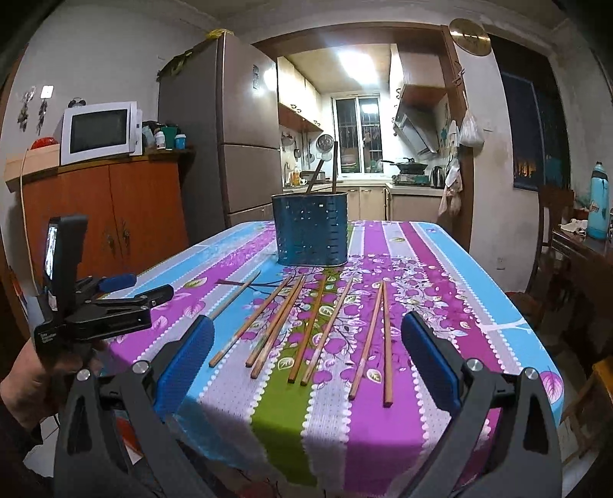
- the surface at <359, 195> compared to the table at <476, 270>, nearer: The table at <476, 270>.
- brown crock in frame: Nope.
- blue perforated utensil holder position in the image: <310, 230>
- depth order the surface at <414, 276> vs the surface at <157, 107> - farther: The surface at <157, 107>.
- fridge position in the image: <237, 134>
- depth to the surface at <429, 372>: 0.080 metres.
